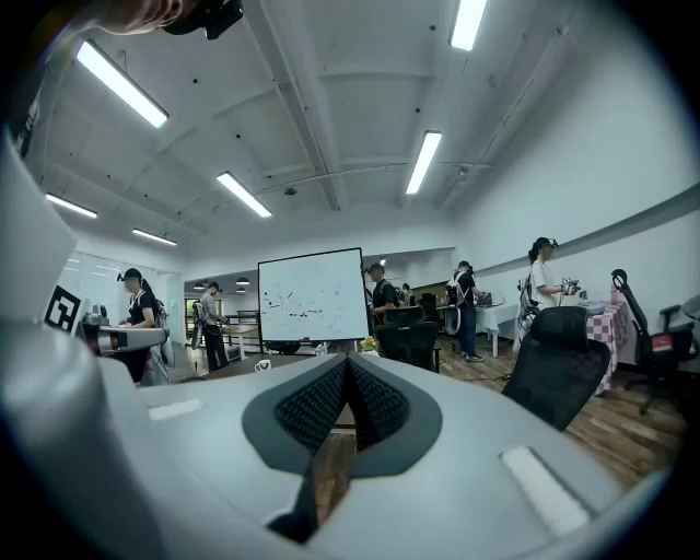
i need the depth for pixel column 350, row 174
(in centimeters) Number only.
284
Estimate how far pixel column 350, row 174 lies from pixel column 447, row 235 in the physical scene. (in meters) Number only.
2.56
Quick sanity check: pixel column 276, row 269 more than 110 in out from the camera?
nope
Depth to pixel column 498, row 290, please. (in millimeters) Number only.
2465
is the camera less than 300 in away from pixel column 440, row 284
yep
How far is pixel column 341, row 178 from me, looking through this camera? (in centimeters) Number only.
283
